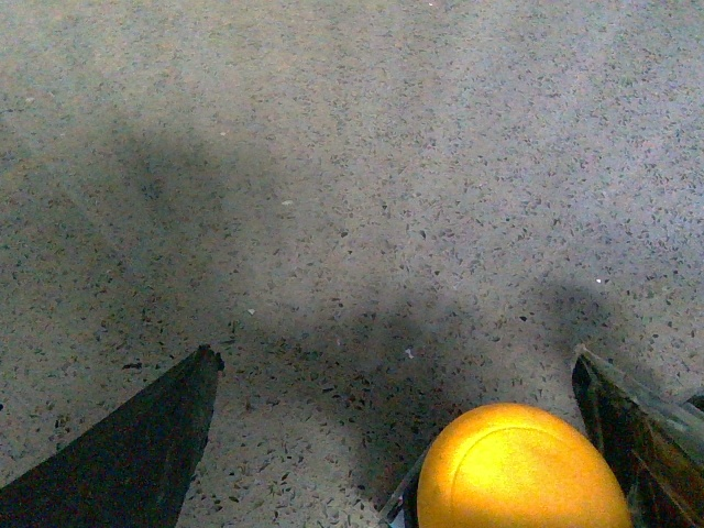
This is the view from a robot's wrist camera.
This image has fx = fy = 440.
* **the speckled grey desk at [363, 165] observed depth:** 20.8 cm
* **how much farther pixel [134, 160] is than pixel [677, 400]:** 5.7 cm
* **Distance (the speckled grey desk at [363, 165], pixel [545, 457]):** 15.8 cm
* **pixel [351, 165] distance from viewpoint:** 20.8 cm
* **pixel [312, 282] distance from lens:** 17.4 cm
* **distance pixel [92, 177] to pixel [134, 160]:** 2.0 cm
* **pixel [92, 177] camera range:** 20.2 cm
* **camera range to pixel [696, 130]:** 22.5 cm
